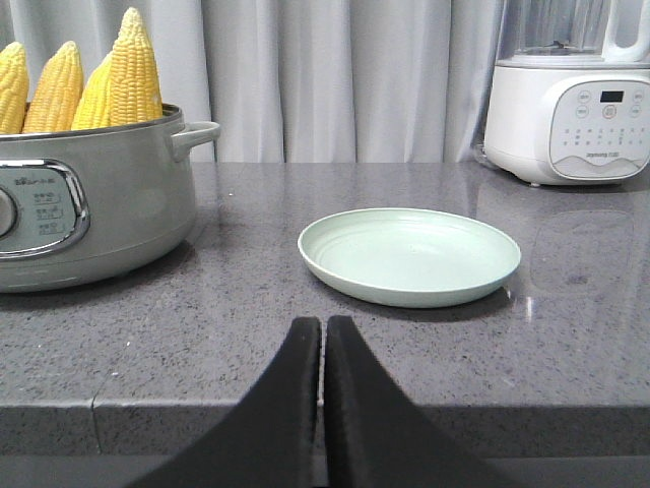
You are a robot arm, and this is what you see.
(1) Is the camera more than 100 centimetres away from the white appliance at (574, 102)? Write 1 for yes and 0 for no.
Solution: 0
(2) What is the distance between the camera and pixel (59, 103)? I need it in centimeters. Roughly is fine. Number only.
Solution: 51
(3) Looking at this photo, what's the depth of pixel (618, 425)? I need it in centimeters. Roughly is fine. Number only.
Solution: 30
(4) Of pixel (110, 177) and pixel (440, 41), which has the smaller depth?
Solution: pixel (110, 177)
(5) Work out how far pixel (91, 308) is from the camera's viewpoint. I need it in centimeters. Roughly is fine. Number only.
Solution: 40
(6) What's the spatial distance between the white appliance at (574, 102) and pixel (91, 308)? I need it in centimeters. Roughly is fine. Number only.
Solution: 61
